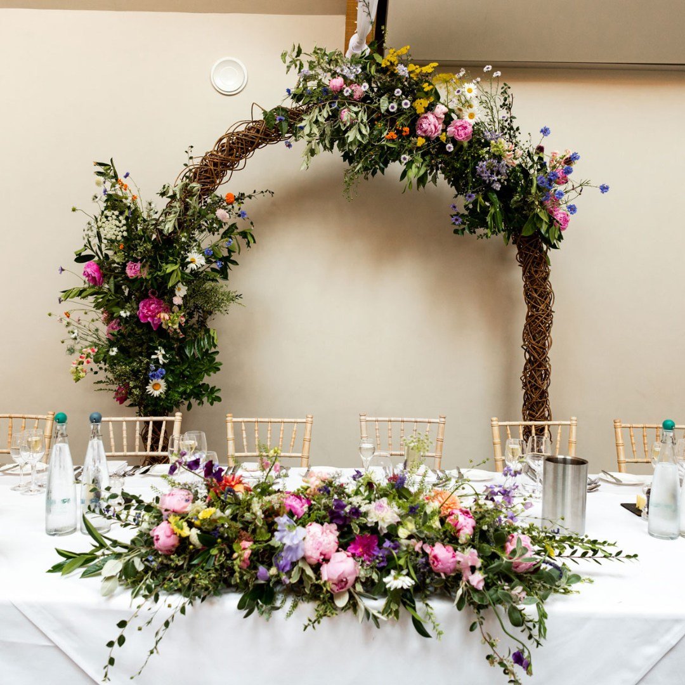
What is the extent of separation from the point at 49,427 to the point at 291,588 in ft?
5.29

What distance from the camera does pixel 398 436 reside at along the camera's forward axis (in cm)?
296

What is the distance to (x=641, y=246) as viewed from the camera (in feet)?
9.87

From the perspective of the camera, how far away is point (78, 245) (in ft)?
9.69

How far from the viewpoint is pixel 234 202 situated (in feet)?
8.91

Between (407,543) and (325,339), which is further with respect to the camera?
(325,339)

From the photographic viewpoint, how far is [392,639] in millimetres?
926

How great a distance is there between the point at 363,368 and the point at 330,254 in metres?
0.68

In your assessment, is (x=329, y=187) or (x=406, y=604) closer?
(x=406, y=604)

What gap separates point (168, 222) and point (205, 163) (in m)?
0.37

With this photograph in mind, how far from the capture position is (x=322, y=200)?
2984mm

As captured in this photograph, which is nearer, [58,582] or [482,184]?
[58,582]

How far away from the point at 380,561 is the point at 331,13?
3023 mm

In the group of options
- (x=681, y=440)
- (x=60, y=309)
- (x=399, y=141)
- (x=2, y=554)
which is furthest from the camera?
(x=60, y=309)

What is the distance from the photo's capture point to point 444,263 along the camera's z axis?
3006mm

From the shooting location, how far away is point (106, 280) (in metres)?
2.41

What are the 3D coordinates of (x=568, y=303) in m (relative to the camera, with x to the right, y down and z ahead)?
(1.30, -0.22, 3.01)

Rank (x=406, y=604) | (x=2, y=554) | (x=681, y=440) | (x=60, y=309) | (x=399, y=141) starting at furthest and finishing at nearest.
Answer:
(x=60, y=309), (x=399, y=141), (x=681, y=440), (x=2, y=554), (x=406, y=604)

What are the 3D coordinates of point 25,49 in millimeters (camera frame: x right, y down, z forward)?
(-1776, -1645, 2938)

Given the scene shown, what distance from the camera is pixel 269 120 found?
2.50m

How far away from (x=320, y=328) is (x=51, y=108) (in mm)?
1954

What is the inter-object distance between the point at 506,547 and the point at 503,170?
1987 mm

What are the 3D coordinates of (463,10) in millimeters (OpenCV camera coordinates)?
(576, -1583, 2498)
